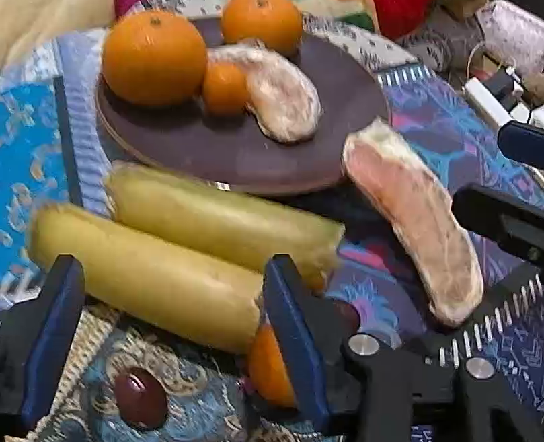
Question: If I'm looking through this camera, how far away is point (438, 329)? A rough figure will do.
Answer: About 20 cm

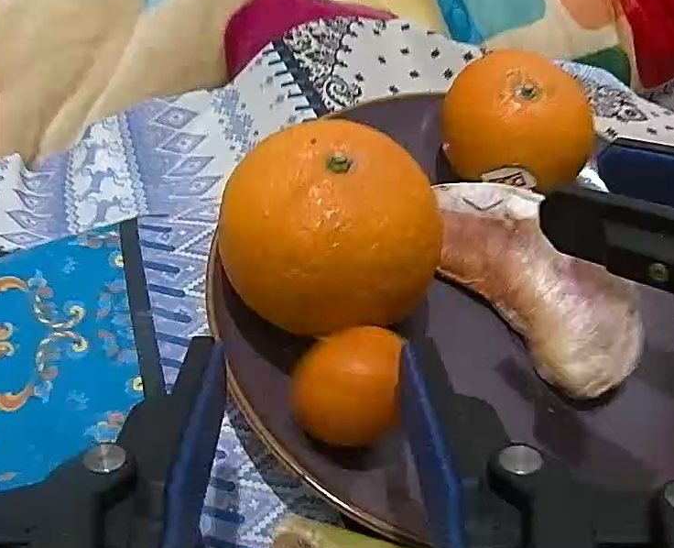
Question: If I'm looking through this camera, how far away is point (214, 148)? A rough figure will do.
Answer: About 32 cm

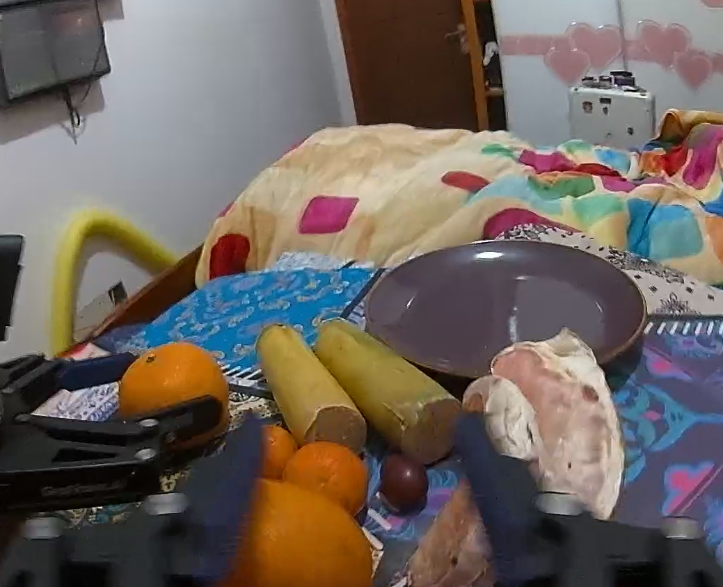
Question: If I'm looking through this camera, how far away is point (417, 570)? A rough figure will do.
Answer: About 13 cm

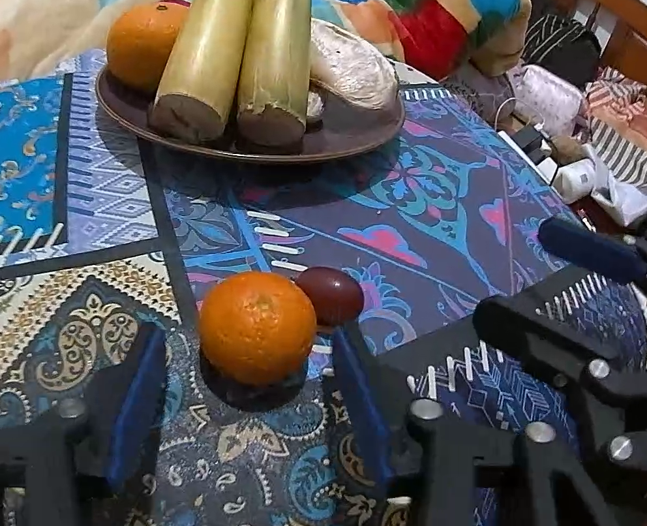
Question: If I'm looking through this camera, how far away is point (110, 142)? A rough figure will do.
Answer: About 19 cm

